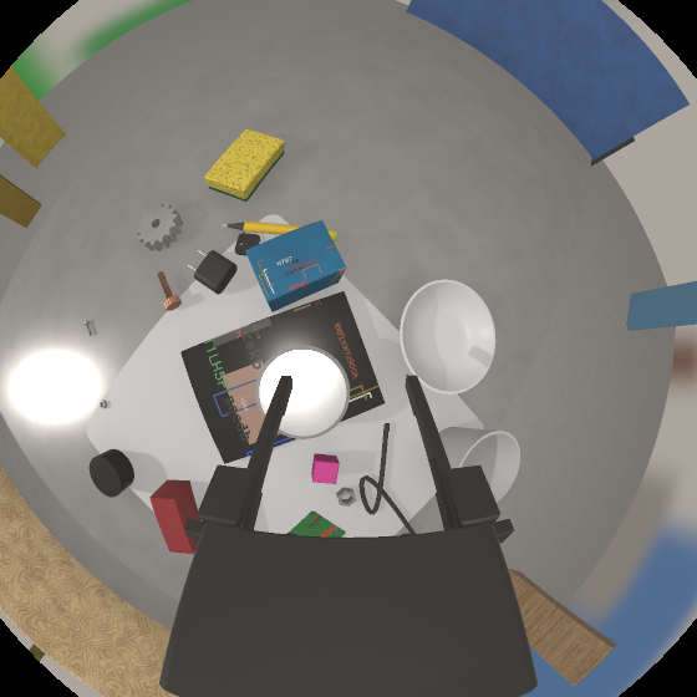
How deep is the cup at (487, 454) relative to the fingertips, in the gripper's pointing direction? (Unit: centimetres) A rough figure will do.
5 cm

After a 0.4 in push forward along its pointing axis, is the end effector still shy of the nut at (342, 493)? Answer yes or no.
Yes

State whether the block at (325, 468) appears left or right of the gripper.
Left

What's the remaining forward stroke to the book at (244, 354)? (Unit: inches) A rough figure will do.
3 in

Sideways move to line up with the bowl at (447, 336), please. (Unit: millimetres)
Right: 116 mm

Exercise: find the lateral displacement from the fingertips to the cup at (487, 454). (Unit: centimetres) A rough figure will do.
Right: 16 cm

